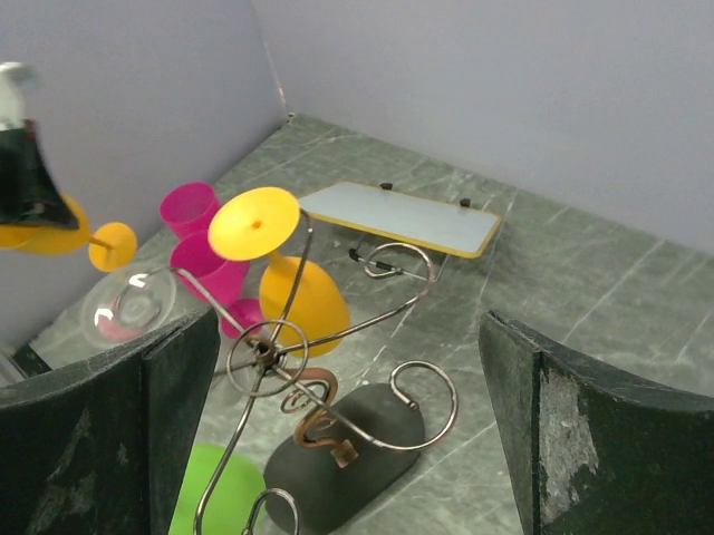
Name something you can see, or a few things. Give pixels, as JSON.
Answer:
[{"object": "wine glass rack", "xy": [375, 440]}]

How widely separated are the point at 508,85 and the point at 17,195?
2.093ft

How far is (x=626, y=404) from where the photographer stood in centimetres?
7.1

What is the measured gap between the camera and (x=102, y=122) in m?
0.709

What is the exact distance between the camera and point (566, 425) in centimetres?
9.1

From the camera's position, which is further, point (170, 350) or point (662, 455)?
point (170, 350)

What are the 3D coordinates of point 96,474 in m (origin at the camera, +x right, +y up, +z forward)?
(-0.049, -0.038, 0.079)

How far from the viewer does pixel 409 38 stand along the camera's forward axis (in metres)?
0.703

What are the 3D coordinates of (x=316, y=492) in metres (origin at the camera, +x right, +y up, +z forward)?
(-0.058, -0.270, 0.516)

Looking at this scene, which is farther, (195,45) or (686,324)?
(195,45)

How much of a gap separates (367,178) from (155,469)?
787mm

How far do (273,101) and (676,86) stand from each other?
0.769 metres

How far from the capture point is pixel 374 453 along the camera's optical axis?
1.754 ft

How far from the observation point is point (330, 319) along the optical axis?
16.95 inches

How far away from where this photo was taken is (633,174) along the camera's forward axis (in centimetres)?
64.7

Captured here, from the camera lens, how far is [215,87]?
857mm

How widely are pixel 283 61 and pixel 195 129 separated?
0.239 meters

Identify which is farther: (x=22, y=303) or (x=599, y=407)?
(x=22, y=303)
